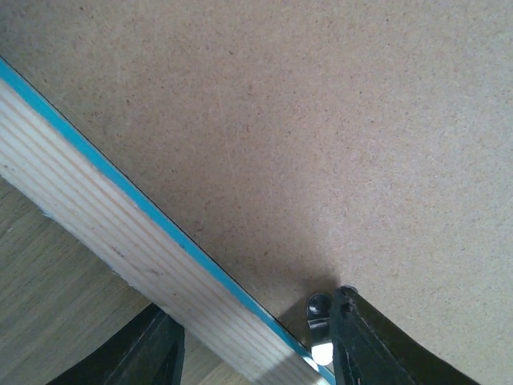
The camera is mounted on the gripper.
<question>lateral offset of the wood rail located at (120, 241) from the gripper fingers? I need it in mm.</question>
<answer>Left: 34 mm</answer>
<question>To aim straight at the wood rail located at (120, 241), how far up or down in the gripper's frame should the gripper travel? I need it in mm.</question>
<answer>Up: 29 mm</answer>
